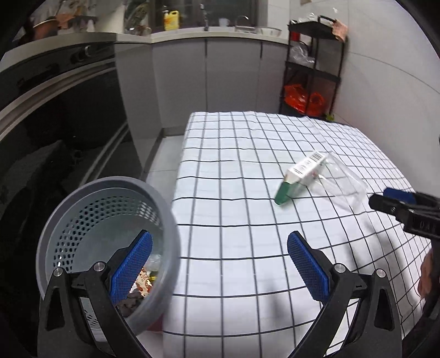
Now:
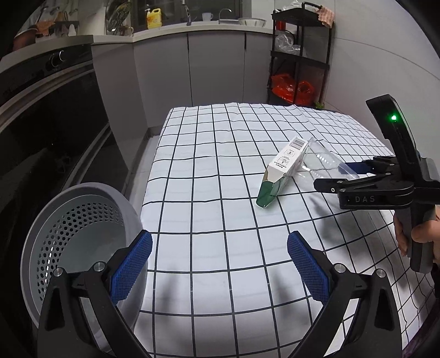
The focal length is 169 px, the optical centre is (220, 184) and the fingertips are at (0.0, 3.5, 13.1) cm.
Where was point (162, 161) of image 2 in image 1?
[189, 161]
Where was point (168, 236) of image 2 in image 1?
[200, 228]
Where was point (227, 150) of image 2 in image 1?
[248, 156]
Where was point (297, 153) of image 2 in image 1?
[313, 163]
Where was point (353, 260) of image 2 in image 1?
[355, 257]
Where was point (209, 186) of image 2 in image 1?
[234, 187]
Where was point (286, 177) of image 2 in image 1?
[300, 183]
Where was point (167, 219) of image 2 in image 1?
[198, 213]
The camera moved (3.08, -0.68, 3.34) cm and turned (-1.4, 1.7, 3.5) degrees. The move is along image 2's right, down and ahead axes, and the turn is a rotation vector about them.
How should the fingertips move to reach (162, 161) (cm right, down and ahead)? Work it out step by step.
Match in image 1: (189, 161)
Lens distortion: too large to triangulate
Depth: about 28.3 cm
Right of the camera: about -10.2 cm
Down from the camera: about -4.1 cm
Offset = (right, down, depth) - fingertips = (-10.2, -4.1, 28.3) - (0.0, 3.5, 13.1) = (-10.2, -7.6, 15.2) cm
Would closing now pinch that exact spot? no
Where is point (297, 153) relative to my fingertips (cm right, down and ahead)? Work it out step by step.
Match in image 1: (313, 163)
Lens distortion: too large to triangulate
Depth: about 21.5 cm
Right of the camera: about 10.7 cm
Down from the camera: about -4.3 cm
Offset = (right, down, depth) - fingertips = (10.7, -4.3, 21.5) - (0.0, 3.5, 13.1) = (10.7, -7.8, 8.4) cm
Would closing now pinch that exact spot? no
